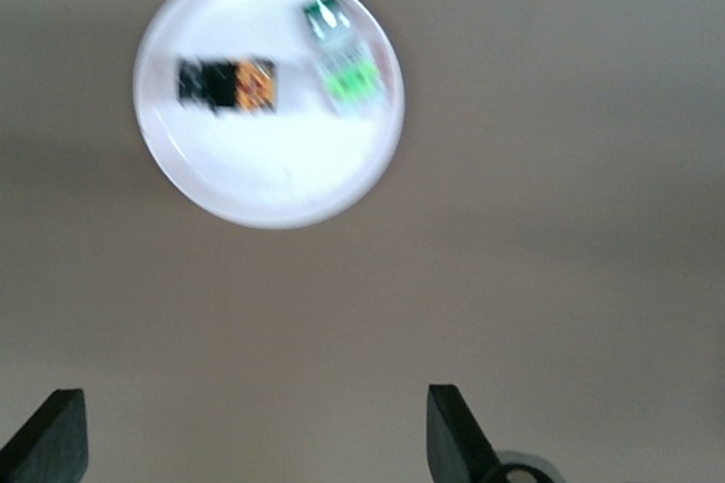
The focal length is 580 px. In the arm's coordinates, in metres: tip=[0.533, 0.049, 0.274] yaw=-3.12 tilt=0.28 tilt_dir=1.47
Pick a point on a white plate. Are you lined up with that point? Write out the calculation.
White plate: pixel (263, 182)
Where the gripper would land: (294, 130)
Error right in the picture ≈ -0.025 m
Error up in the picture ≈ -0.040 m
Picture right, in the arm's axes = (cos(yaw), sin(yaw)) = (cos(-3.12), sin(-3.12)) = (-1.000, -0.022)
Picture up, in the arm's axes = (-sin(yaw), cos(yaw)) = (0.022, -1.000)
Move = error right × picture right + error up × picture up = -0.025 × (-1.000, -0.022) + (-0.040) × (0.022, -1.000) = (0.024, 0.041) m
New position = tip + move = (0.533, 0.049) + (0.024, 0.041) = (0.557, 0.090) m
Length of the move = √(0.024² + 0.041²) = 0.048 m
Lined up (within 0.02 m)? 0.048 ≥ 0.02, so no
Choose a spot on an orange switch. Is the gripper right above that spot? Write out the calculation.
Orange switch: pixel (228, 85)
Where the gripper would land: (294, 130)
Error right in the picture ≈ -0.042 m
Error up in the picture ≈ 0.039 m
Picture right, in the arm's axes = (cos(yaw), sin(yaw)) = (cos(-3.12), sin(-3.12)) = (-1.000, -0.022)
Picture up, in the arm's axes = (-sin(yaw), cos(yaw)) = (0.022, -1.000)
Move = error right × picture right + error up × picture up = -0.042 × (-1.000, -0.022) + 0.039 × (0.022, -1.000) = (0.043, -0.038) m
New position = tip + move = (0.533, 0.049) + (0.043, -0.038) = (0.576, 0.011) m
Length of the move = √(0.043² + (-0.038)²) = 0.057 m
Lined up (within 0.02 m)? 0.057 ≥ 0.02, so no
